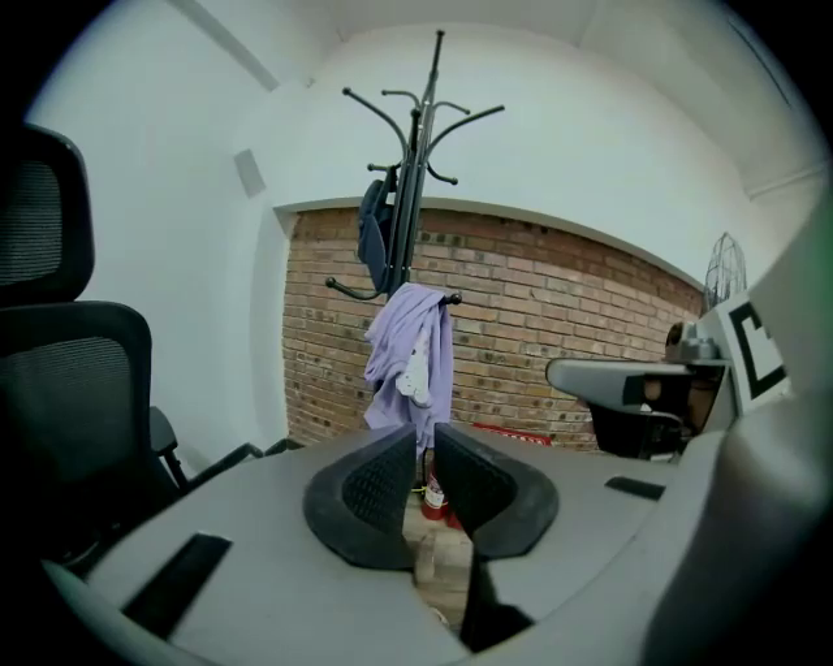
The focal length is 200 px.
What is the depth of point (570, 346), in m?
0.73
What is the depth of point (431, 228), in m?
0.78
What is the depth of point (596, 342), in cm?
70.9
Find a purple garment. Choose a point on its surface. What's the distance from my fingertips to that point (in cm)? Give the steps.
Where the fingertips would meet: pixel (432, 420), depth: about 11.0 cm
Purple garment: pixel (414, 308), depth: about 33.8 cm
Forward = object depth - fingertip depth = 33.8 - 11.0 = 22.8 cm
Right of the fingertips: about -1.5 cm
Down from the fingertips: about -9.0 cm
Straight-line distance = sqrt(forward^2 + right^2 + down^2) = sqrt(22.8^2 + (-1.5)^2 + (-9.0)^2) = 24.6 cm
